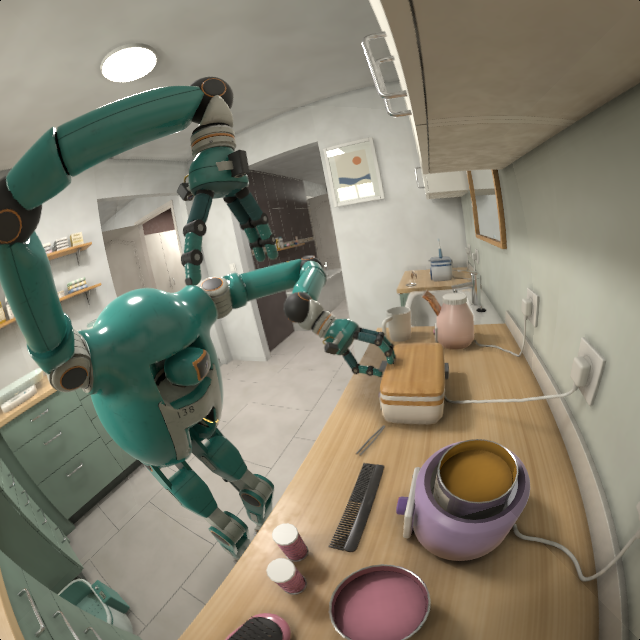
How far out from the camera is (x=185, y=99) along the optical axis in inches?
8.68

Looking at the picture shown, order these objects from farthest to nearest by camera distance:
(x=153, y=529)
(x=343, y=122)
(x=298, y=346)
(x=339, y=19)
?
(x=298, y=346) → (x=343, y=122) → (x=153, y=529) → (x=339, y=19)

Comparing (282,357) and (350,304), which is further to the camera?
(282,357)

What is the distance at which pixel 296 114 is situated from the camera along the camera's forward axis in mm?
1897

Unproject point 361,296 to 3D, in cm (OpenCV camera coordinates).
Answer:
(35.5, -20.1, 230.5)

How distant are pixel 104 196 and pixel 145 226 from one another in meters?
2.518

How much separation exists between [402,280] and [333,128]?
1381mm

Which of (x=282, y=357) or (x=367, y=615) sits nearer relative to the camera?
(x=367, y=615)

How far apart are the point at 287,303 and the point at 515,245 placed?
0.707 meters

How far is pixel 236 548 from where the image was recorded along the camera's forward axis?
2.241ft

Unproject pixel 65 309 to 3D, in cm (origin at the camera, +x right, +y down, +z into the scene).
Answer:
(-192.9, -8.0, 142.2)

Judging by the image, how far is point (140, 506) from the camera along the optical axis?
1.163 metres

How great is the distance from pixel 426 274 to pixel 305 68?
1697 mm

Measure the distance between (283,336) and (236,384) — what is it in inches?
43.13

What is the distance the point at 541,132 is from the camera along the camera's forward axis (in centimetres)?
27.5

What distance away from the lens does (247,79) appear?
1.267 m

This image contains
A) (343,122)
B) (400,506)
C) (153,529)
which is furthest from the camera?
(343,122)

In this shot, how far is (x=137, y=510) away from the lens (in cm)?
112.8

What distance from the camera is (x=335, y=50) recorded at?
108.2 cm

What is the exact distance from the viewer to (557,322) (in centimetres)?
41.8

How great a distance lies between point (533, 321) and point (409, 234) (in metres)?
1.570

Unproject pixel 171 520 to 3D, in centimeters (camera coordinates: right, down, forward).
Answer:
(-84.8, 114.4, 109.1)

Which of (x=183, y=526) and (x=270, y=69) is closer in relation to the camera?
(x=183, y=526)
